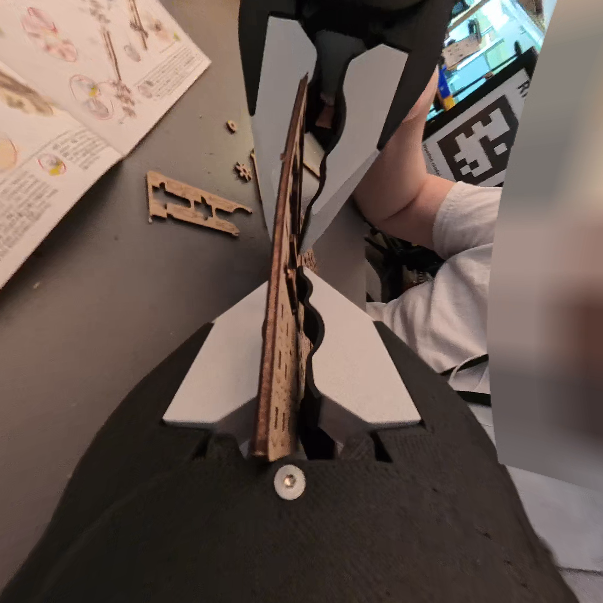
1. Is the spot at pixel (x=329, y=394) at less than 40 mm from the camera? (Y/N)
N
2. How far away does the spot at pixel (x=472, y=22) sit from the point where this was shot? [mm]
~3927 mm
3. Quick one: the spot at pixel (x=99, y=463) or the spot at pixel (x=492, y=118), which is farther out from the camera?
the spot at pixel (x=492, y=118)
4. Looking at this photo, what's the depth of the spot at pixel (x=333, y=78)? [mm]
~144 mm
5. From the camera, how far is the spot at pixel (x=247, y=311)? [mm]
~101 mm
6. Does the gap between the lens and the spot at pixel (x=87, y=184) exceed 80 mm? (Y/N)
Y
